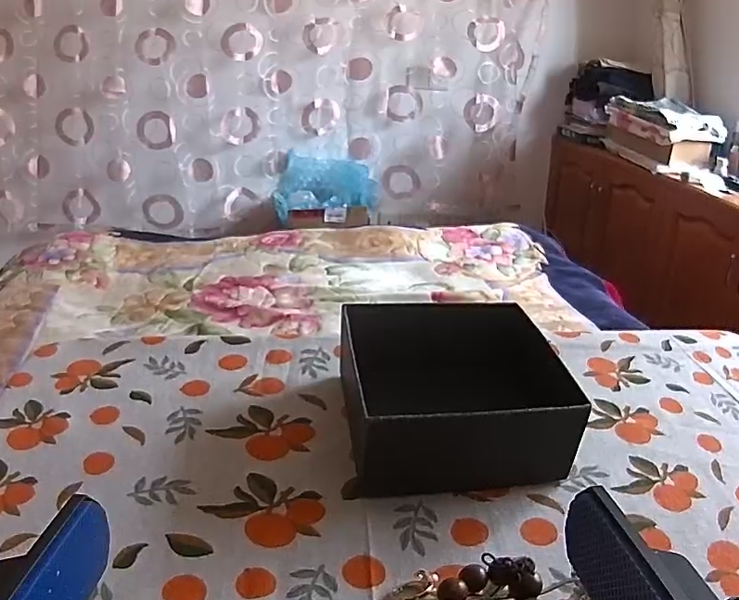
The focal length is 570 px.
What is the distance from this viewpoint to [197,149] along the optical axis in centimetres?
204.4

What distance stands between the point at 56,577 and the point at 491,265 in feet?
4.74

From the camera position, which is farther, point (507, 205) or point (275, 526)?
point (507, 205)

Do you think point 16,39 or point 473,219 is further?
point 473,219

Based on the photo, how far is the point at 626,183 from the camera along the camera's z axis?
1890 millimetres

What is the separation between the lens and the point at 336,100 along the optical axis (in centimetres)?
212.0

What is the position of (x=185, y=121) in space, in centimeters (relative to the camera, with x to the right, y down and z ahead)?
(-67.7, -67.4, 199.0)

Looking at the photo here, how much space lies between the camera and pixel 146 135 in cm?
197.4

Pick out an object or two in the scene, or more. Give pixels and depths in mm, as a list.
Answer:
- floral quilt (266,271): 1360 mm
- orange-print cloth (201,595): 235 mm

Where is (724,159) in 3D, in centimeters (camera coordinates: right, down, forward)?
(123.9, -50.3, 167.3)

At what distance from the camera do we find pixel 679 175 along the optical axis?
1650mm

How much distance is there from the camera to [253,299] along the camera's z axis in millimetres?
1227

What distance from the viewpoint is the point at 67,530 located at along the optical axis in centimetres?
8.8

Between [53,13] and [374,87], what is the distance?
4.182 feet

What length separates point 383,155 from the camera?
2221mm

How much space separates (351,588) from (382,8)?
2.14 meters

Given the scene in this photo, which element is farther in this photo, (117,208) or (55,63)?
(117,208)

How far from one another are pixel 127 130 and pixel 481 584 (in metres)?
2.11
